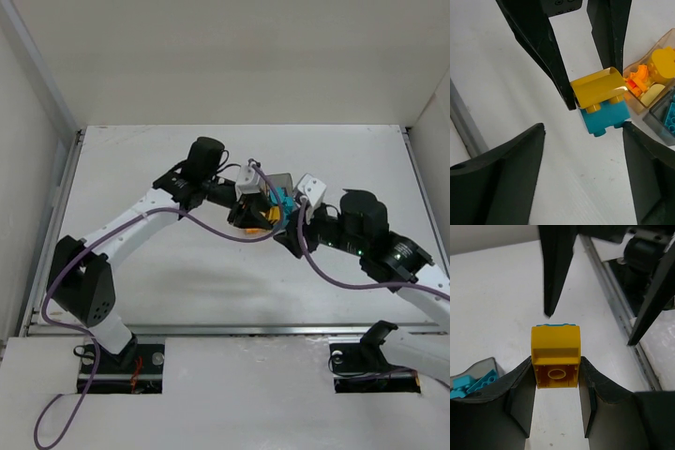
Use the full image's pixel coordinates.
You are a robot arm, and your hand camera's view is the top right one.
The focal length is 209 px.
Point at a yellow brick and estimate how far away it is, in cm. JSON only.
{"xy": [597, 91], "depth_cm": 13.1}
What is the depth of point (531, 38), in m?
0.119
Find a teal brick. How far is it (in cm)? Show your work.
Pixel: (605, 117)
Edges: (585, 124), (628, 109)
Size in the image = √((628 − 585)² + (124 − 109)²) = 46 px
Real size ≈ 3.0 cm
Depth = focal length × real size ÷ size in the image = 209 × 3.0 ÷ 46 = 13.6 cm
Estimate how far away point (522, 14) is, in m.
0.109
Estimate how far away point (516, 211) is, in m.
0.092
